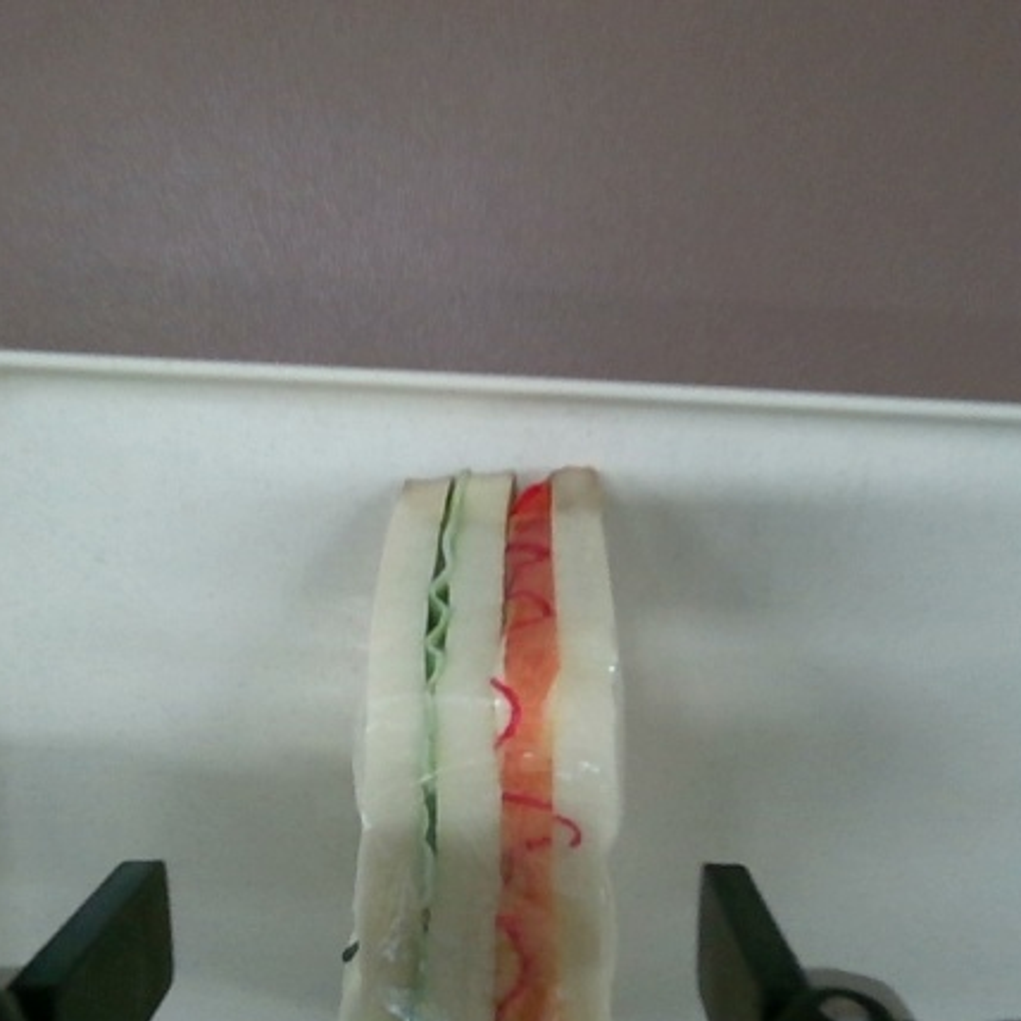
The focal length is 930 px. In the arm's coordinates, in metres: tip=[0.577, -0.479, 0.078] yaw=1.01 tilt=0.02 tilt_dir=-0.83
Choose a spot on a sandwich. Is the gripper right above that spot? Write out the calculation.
Sandwich: at (500, 812)
Where the gripper would land: (442, 879)
Error right in the picture ≈ 0.010 m
Error up in the picture ≈ 0.014 m
Picture right, in the arm's axes = (cos(yaw), sin(yaw)) = (cos(1.01), sin(1.01)) = (0.532, 0.847)
Picture up, in the arm's axes = (-sin(yaw), cos(yaw)) = (-0.847, 0.532)
Move = error right × picture right + error up × picture up = 0.010 × (0.532, 0.847) + 0.014 × (-0.847, 0.532) = (-0.007, 0.016) m
Target = tip + move = (0.577, -0.479) + (-0.007, 0.016) = (0.570, -0.463) m
Length of the move = √((-0.007)² + 0.016²) = 0.017 m
Lined up (within 0.02 m)? 0.017 < 0.02, so yes
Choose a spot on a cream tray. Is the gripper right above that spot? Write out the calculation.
Cream tray: at (981, 646)
Where the gripper would land: (442, 879)
Error right in the picture ≈ 0.129 m
Error up in the picture ≈ 0.022 m
Picture right, in the arm's axes = (cos(yaw), sin(yaw)) = (cos(1.01), sin(1.01)) = (0.532, 0.847)
Picture up, in the arm's axes = (-sin(yaw), cos(yaw)) = (-0.847, 0.532)
Move = error right × picture right + error up × picture up = 0.129 × (0.532, 0.847) + 0.022 × (-0.847, 0.532) = (0.050, 0.121) m
Target = tip + move = (0.577, -0.479) + (0.050, 0.121) = (0.627, -0.358) m
Length of the move = √(0.050² + 0.121²) = 0.131 m
Lined up (within 0.02 m)? 0.131 ≥ 0.02, so no
